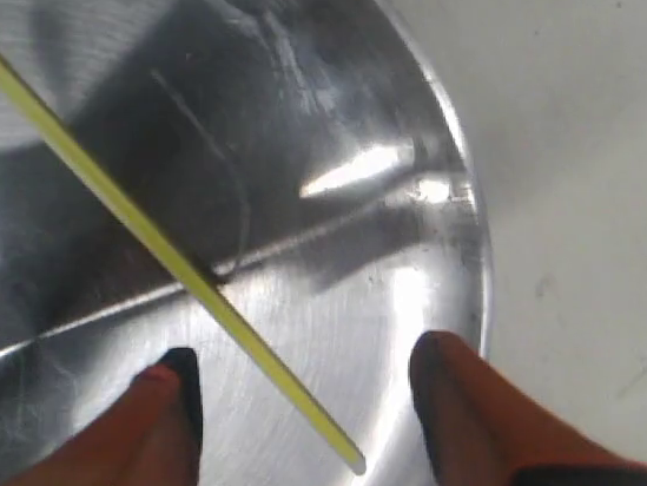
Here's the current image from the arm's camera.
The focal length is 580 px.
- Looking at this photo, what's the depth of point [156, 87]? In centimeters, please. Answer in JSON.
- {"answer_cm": 15.4}
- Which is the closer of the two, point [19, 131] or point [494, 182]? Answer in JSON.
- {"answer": "point [19, 131]"}
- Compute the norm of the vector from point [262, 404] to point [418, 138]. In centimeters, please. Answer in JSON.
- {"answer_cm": 9.3}
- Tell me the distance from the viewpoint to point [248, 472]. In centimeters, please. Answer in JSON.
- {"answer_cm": 18.3}
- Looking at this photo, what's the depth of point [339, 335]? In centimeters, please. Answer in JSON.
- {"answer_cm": 18.1}
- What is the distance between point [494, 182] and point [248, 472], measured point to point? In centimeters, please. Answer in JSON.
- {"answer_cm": 12.1}
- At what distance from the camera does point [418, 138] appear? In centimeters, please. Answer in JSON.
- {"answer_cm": 16.7}
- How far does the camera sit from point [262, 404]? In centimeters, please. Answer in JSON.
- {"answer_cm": 18.0}
